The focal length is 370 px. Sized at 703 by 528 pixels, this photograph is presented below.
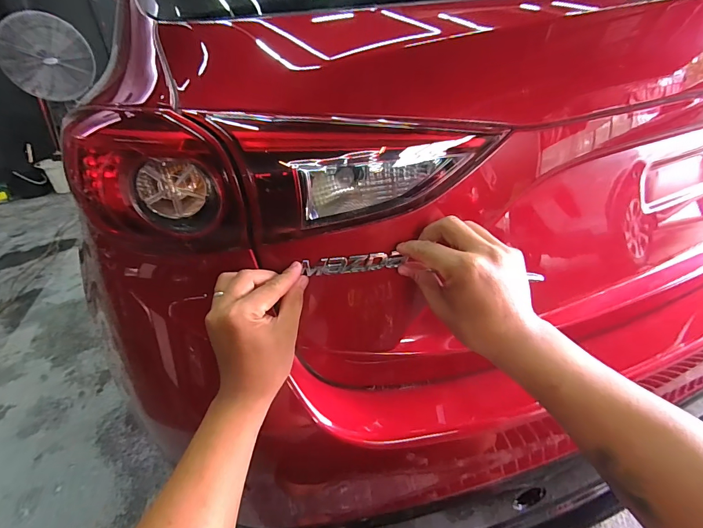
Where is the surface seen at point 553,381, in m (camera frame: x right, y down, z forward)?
(0.162, 0.094, 0.295)

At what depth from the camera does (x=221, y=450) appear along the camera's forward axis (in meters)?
0.307

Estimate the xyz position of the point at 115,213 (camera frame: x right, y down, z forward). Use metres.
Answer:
(-0.249, -0.054, 0.388)

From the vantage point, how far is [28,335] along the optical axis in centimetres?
183.6

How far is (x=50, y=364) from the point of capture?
1.645m

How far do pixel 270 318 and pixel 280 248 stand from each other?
0.082 m

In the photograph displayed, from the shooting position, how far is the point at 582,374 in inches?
11.33

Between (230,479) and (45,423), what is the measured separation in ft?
4.824

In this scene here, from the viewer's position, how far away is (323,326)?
28.42 inches

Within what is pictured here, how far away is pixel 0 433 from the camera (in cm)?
129.9

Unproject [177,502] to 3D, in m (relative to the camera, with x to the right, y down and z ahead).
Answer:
(-0.134, 0.183, 0.282)

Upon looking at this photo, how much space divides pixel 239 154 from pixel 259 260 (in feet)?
0.369

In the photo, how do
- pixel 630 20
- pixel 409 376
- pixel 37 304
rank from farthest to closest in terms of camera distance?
pixel 37 304, pixel 630 20, pixel 409 376

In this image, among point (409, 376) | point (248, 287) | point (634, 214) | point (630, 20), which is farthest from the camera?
point (634, 214)

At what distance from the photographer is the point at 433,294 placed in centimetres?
35.5

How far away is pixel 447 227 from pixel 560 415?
18.0 centimetres

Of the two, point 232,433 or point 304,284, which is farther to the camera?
point 304,284

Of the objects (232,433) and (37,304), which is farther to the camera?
(37,304)

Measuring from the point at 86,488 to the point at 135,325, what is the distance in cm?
95.9

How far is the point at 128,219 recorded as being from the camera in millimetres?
387

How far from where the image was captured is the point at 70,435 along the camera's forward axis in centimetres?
125.3

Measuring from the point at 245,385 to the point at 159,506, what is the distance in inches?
4.14

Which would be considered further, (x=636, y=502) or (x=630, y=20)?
(x=630, y=20)
